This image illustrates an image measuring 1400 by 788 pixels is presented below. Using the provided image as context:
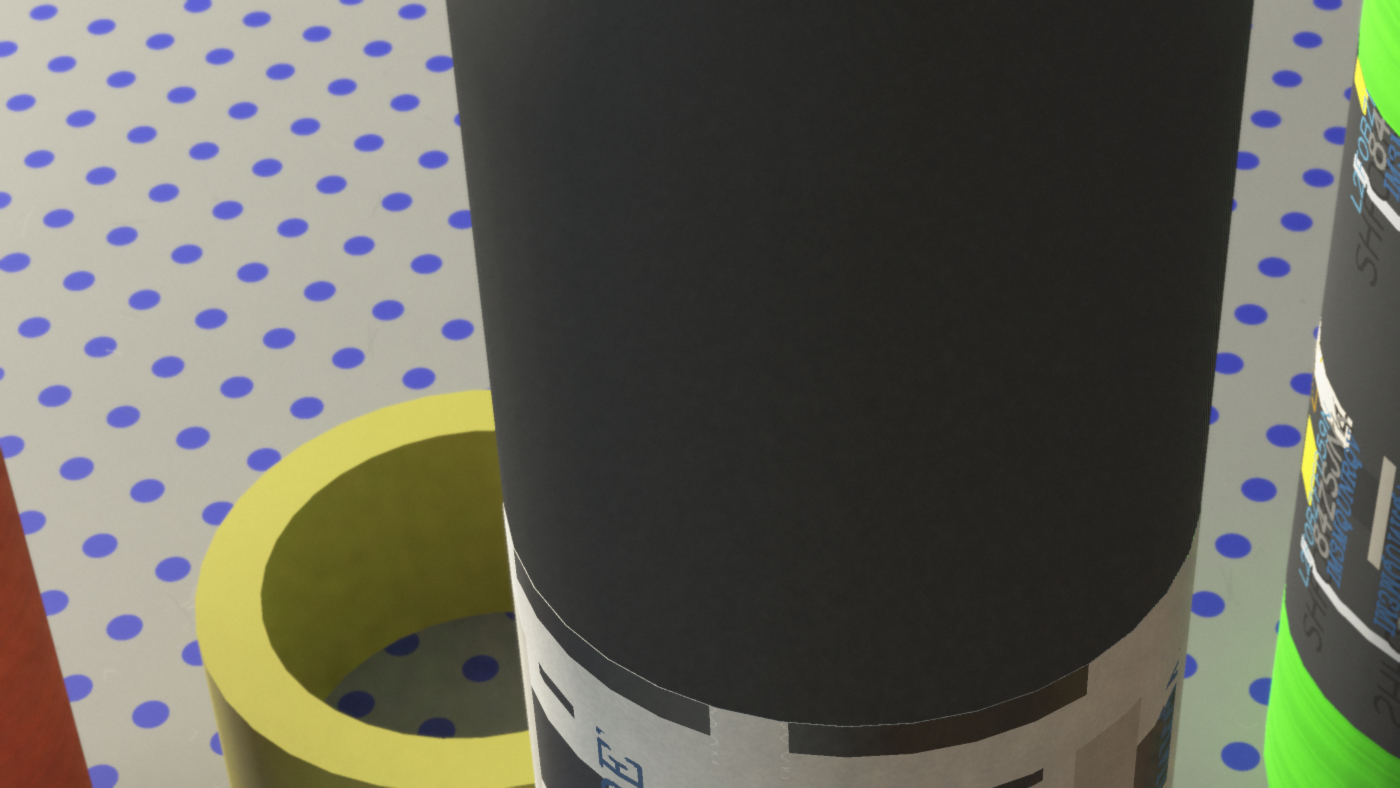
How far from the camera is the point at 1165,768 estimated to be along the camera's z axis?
0.38 metres

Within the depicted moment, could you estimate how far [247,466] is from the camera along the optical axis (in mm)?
600

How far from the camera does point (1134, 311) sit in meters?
0.31

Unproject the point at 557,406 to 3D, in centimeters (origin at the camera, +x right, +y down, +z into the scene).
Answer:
(-1.6, 0.1, 32.1)

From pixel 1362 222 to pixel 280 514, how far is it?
7.90 inches

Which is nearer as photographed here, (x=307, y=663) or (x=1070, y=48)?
(x=1070, y=48)

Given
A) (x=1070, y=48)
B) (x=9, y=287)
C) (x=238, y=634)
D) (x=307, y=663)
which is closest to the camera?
(x=1070, y=48)

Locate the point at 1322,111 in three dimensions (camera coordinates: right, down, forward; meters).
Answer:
(0.146, -0.066, 0.678)

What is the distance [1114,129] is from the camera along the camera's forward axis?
28.6 cm

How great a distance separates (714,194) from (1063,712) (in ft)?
0.30

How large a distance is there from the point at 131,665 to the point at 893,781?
0.26m

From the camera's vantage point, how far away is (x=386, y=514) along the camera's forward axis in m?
0.54

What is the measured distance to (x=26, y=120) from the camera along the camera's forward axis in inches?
27.38

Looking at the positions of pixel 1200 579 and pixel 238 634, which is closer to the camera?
pixel 238 634

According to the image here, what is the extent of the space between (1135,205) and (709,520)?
58 mm

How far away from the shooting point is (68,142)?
0.69 m

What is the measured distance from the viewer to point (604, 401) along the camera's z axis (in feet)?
1.03

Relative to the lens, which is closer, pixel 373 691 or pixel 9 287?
pixel 373 691

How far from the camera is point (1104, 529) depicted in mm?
325

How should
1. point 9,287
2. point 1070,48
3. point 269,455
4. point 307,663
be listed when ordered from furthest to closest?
point 9,287, point 269,455, point 307,663, point 1070,48

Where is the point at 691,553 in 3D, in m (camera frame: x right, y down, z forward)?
(-0.001, 0.018, 0.320)

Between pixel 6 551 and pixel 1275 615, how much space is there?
0.24m

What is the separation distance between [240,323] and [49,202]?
68 mm
